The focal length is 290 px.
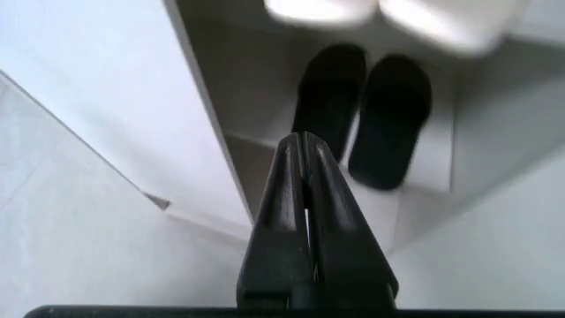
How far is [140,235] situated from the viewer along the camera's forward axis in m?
0.741

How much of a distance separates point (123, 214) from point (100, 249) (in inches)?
3.92

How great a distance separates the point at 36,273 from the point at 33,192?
24.8cm

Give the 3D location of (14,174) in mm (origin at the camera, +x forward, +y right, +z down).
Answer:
(874, -803, 50)

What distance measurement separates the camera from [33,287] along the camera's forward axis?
0.716 metres

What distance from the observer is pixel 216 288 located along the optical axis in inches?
26.30

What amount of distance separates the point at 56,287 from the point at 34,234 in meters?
0.171

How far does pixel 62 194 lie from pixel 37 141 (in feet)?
0.788

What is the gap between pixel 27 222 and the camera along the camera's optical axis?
791 mm

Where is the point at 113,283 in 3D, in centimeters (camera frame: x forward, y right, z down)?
(69.2, -40.0, 30.4)

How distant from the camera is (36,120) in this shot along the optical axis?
3.139ft

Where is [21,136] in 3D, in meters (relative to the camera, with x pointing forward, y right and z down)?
(0.941, -0.841, -0.070)

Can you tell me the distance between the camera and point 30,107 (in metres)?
0.967

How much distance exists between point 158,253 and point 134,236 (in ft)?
0.283

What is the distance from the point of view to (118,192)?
2.665 ft

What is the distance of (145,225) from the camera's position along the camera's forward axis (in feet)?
2.470

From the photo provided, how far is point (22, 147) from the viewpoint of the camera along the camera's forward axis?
920 mm

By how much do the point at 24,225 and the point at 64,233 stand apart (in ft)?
0.420
